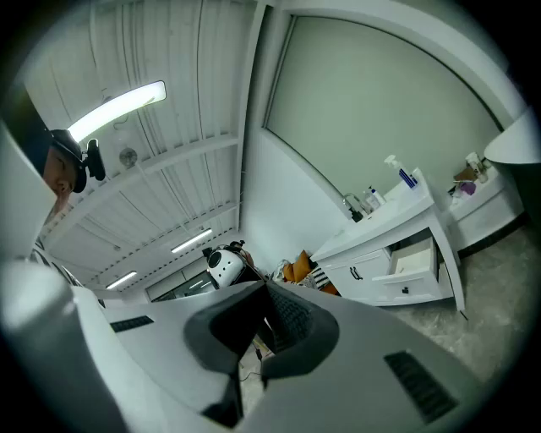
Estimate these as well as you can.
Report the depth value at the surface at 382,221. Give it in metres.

0.587

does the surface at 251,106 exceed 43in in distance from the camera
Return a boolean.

true

